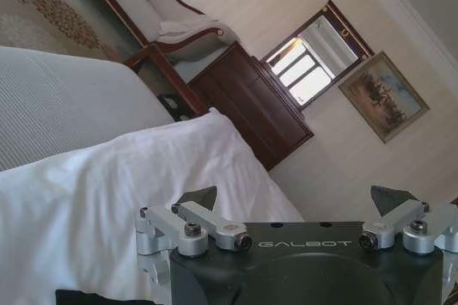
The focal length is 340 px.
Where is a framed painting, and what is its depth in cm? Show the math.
Pixel: (379, 91)
Opposite edges: (359, 67), (407, 125)
Span in pixels = √((407 - 359)² + (125 - 67)²) = 75 px
Real span ≈ 81.5 cm
Depth = focal length × real span / span in pixels = 340 × 81.5 / 75 = 369.5 cm
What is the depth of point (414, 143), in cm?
369.2
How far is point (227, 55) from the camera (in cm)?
325.5
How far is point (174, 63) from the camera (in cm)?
350.5
